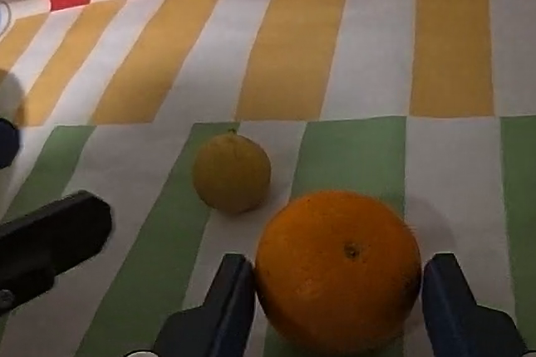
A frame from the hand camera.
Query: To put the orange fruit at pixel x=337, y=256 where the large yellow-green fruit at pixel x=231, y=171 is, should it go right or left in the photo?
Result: left
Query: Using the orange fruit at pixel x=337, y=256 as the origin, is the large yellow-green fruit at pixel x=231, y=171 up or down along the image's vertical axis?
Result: up
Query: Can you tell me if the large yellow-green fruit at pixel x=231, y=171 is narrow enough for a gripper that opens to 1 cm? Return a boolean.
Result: false
